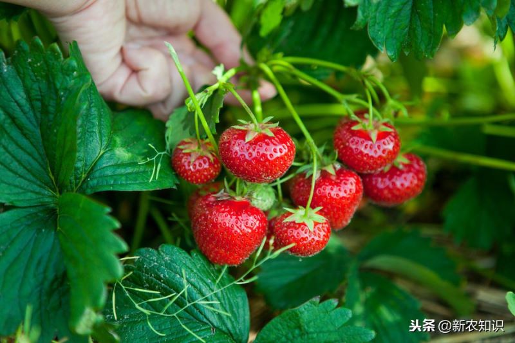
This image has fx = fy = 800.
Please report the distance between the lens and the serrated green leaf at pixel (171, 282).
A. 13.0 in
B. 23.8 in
A. 13.0 in

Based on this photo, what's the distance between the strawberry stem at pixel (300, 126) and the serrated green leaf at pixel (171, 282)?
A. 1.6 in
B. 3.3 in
B. 3.3 in

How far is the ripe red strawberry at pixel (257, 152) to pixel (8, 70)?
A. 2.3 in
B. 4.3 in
B. 4.3 in

